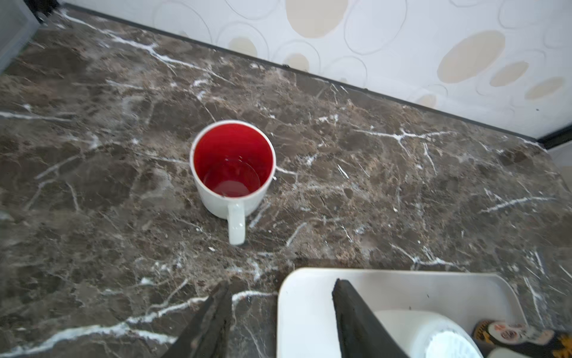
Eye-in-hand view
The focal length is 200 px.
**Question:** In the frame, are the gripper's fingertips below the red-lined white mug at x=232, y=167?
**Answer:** yes

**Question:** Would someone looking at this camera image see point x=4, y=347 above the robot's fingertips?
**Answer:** no

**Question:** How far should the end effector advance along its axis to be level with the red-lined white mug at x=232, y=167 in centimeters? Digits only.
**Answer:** 18.3

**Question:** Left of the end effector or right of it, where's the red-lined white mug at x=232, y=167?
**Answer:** left

